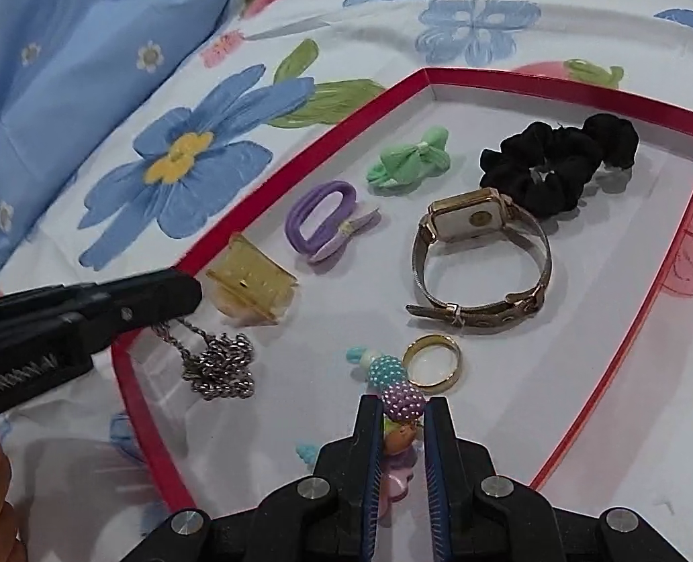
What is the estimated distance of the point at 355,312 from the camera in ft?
0.608

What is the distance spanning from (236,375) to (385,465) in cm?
8.9

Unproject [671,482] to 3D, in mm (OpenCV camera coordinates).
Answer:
(99, 63, 87)

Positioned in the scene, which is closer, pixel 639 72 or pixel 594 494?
pixel 594 494

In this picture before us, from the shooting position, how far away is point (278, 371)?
181mm

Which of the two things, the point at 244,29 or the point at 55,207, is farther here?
the point at 244,29

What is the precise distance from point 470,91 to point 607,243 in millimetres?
162

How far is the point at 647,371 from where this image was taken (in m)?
0.113

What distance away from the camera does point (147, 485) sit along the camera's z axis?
156mm

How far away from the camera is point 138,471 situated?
16.4 cm

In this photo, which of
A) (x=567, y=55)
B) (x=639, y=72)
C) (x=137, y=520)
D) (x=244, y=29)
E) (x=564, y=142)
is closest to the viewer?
(x=137, y=520)

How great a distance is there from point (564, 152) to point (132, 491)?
0.251m

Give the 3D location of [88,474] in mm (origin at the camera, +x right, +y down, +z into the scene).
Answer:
(-124, 87, 151)

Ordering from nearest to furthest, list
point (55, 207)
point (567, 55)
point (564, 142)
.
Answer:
point (564, 142)
point (567, 55)
point (55, 207)

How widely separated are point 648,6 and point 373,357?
380 mm

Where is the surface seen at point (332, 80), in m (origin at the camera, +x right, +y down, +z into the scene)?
(-0.017, -0.183, 0.347)

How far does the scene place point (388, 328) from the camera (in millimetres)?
172

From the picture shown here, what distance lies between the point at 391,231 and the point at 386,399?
104mm

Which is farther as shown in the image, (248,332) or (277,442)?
(248,332)

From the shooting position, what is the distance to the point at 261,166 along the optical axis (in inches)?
11.81

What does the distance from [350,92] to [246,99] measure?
126mm

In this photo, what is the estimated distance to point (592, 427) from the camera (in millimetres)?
110

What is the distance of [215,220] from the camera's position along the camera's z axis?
28.4 cm
